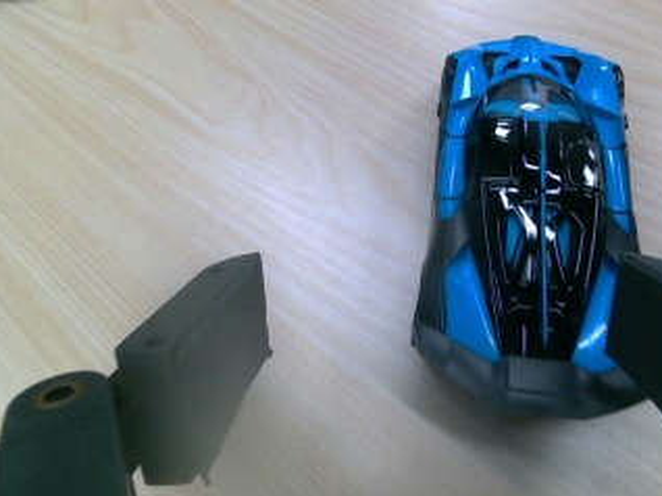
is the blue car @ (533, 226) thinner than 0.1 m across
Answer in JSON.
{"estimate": true}
